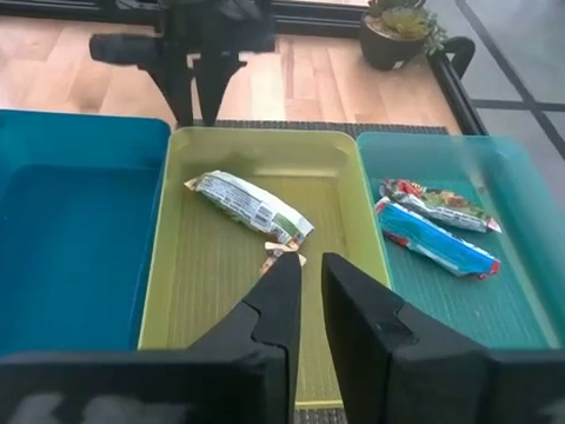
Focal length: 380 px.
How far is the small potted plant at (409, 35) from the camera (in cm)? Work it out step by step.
Real size ≈ 12.4 cm
Opposite edges: (360, 35), (445, 35)
Size in pixels = 445 − 360 = 85 px
Distance = focal length × real size ÷ size in pixels = 380 × 12.4 ÷ 85 = 55.4 cm
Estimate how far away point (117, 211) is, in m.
0.398
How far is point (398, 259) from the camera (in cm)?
39.6
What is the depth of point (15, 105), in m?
0.477
